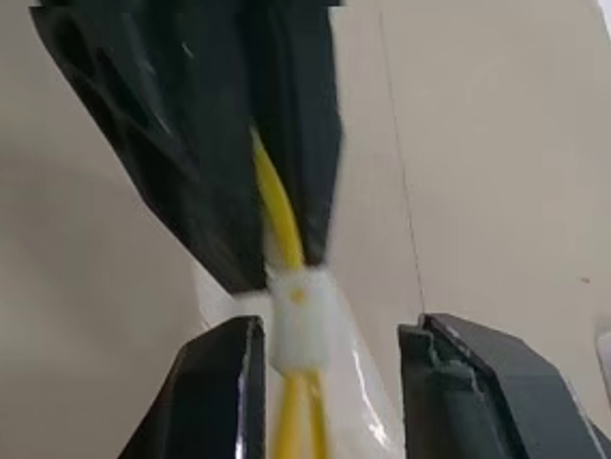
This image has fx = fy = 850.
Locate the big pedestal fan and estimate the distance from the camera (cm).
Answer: This image doesn't seem to have a big pedestal fan in it.
